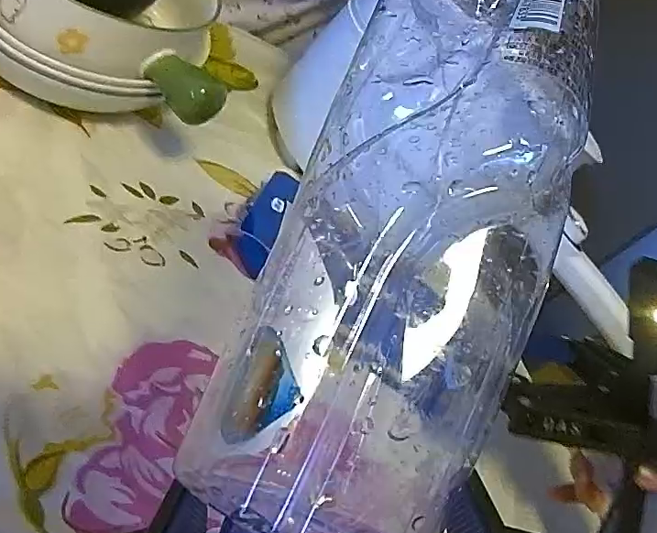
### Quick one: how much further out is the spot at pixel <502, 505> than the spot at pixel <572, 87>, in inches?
9.8

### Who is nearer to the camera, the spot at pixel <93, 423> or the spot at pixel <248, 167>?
spot at pixel <93, 423>

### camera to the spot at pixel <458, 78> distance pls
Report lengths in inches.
4.3

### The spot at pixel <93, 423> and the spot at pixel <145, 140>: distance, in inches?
7.6

